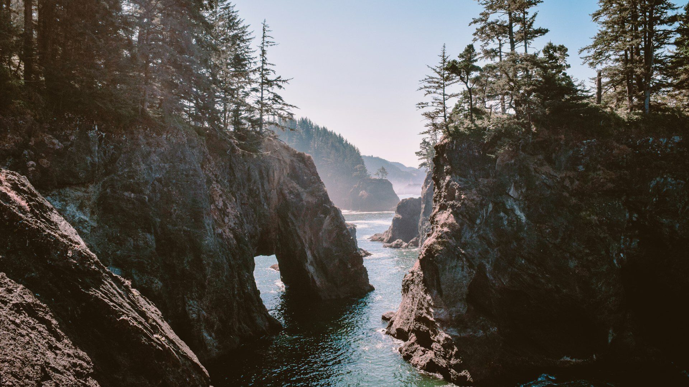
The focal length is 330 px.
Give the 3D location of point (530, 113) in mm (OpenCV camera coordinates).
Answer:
(13906, -5981, 24547)

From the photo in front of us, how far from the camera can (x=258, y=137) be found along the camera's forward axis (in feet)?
115

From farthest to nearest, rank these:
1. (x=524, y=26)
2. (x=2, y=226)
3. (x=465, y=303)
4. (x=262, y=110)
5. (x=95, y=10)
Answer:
(x=262, y=110), (x=524, y=26), (x=465, y=303), (x=95, y=10), (x=2, y=226)

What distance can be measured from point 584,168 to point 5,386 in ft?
94.8

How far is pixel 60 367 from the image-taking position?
23.1ft

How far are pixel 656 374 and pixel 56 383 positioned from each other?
2964cm

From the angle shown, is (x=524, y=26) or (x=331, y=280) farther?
(x=331, y=280)

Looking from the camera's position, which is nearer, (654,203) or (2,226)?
(2,226)

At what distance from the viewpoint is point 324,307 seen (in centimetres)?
3519

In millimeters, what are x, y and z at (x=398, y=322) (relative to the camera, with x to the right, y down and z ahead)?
(4539, 10816, 27422)

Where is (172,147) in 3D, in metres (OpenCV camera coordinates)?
(-12.28, -3.26, 23.48)

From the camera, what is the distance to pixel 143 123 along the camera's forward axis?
72.0 ft

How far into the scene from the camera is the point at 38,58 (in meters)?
17.1

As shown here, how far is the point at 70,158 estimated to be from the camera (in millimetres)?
17766

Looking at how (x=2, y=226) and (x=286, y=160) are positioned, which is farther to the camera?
(x=286, y=160)

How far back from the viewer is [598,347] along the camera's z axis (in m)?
21.3

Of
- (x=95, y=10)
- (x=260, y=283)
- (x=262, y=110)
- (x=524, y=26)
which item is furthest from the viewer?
(x=260, y=283)

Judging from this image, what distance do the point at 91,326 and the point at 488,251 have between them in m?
23.1

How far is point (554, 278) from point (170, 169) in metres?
27.1

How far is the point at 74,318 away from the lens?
8141mm

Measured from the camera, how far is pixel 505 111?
1184 inches

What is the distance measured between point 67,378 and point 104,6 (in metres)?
20.4

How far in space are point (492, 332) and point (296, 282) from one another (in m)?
23.1
